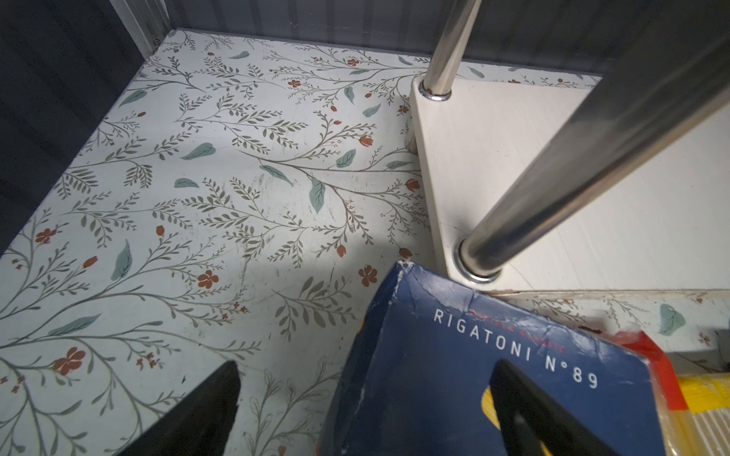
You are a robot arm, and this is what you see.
[INFO] the wide rigatoni box at (454, 375)–the spot at (617, 106) distance (cm): 11.8
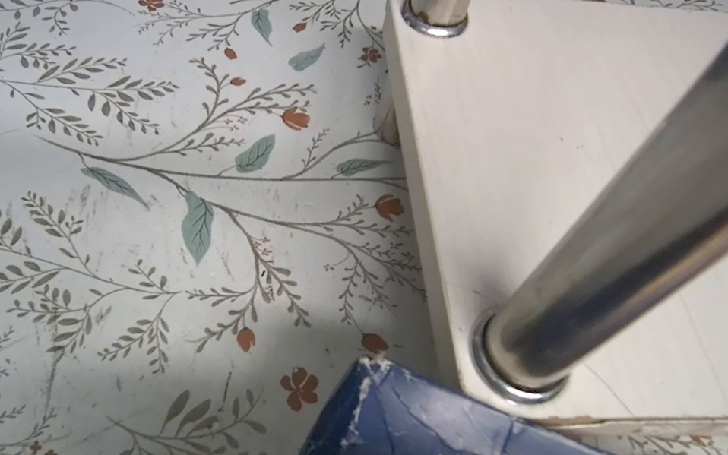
[INFO] the spot at (399, 342)–the spot at (30, 437) distance (cm): 15.6
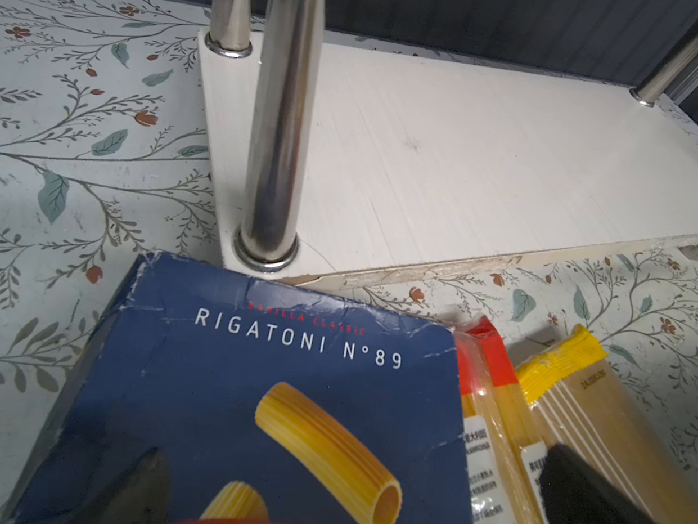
[INFO] the spot at (388, 522)–the chrome leg at (277, 88) distance (cm): 13.6
